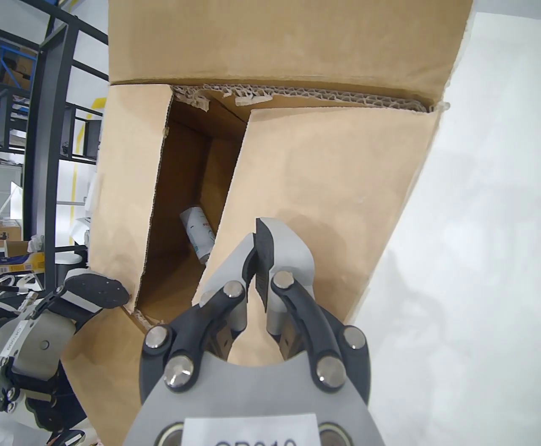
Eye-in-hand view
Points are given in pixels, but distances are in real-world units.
How far is the spot at x=319, y=13 from the spot at x=274, y=302?
Answer:
5.7 inches.
Depth of the spot at x=319, y=13 from the viewer?
Answer:
3.9 inches.
What is the distance between the camera and the spot at x=100, y=75?
Answer:
30.8 inches.
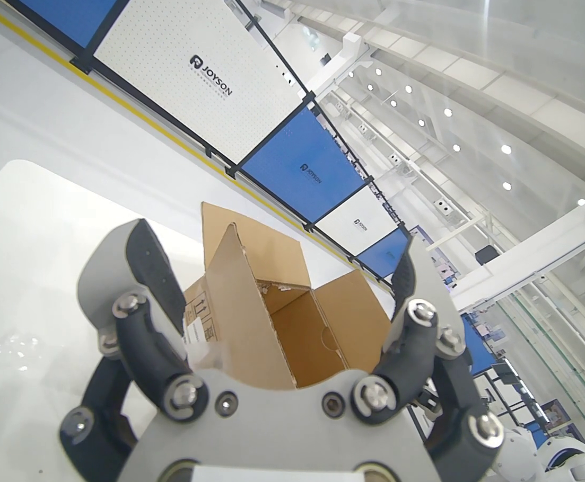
How far is the spot at x=494, y=282 from the box located at x=258, y=306?
Answer:
291.7 inches.
Depth of the box located at x=258, y=306 from the viewer?
Answer:
12.0 inches.
What is the distance between the camera and the spot at x=86, y=9?
Answer:
57.3 inches.
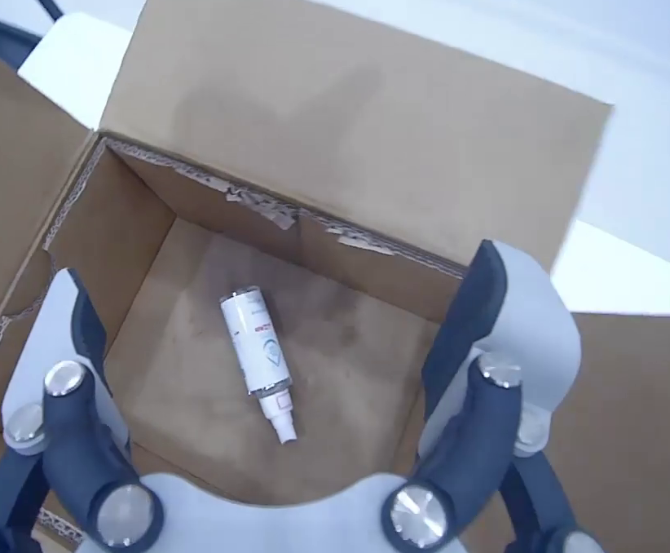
How far is the spot at x=183, y=429 from the white spray bottle located at x=259, y=353?
Answer:
4.2 inches.
Depth of the white spray bottle located at x=259, y=353 from the viewer?
Answer:
13.4 inches.
What is the distance between the camera and the spot at x=456, y=272?
Answer:
9.7 inches.
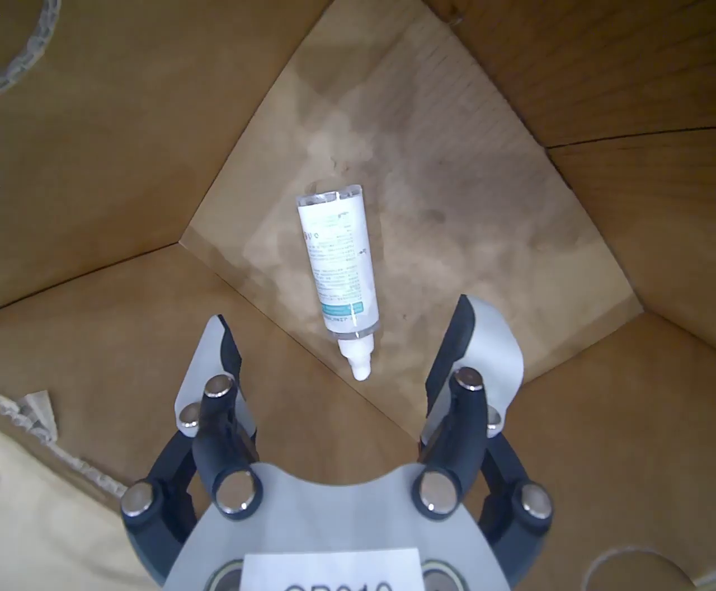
How far is the tube located at x=337, y=263 from the spot at x=627, y=338?
Answer:
8.3 inches.
Depth of the spot at x=626, y=222 from the viewer?
Answer:
5.0 inches.
What is the distance between the camera and the spot at x=397, y=503?
Answer:
2.3 inches.
